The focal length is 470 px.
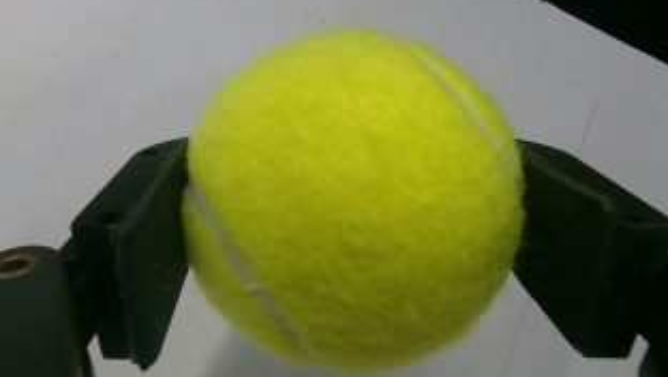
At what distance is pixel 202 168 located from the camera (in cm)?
9.4

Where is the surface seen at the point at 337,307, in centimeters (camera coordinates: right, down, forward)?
(0.1, 2.2, 8.4)

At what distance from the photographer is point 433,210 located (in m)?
0.083

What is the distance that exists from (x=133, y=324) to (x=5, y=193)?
129 mm

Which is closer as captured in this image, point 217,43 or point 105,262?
point 105,262

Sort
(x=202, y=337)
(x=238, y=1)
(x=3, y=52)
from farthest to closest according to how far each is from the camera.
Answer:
(x=238, y=1), (x=3, y=52), (x=202, y=337)

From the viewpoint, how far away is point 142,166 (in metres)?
0.095

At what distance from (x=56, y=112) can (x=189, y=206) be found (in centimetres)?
13.3

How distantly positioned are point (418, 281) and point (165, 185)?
5.2 cm

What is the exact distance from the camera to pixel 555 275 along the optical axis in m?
0.094

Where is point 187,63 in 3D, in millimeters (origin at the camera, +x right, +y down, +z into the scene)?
(-69, -59, 220)

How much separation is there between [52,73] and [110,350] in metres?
0.166

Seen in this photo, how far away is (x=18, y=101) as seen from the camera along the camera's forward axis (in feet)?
0.621

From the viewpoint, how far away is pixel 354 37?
3.79 inches

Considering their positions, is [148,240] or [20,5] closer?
[148,240]

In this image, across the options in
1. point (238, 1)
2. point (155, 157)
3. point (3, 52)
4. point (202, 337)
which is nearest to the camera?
point (155, 157)

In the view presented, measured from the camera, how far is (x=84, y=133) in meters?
0.189

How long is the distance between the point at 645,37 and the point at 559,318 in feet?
2.662

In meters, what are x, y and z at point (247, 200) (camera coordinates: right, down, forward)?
(-0.016, 0.002, 0.087)

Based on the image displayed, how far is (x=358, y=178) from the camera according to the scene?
0.271 ft

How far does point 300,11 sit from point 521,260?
196 mm

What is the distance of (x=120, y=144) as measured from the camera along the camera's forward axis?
0.623ft

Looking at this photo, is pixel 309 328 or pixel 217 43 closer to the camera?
pixel 309 328
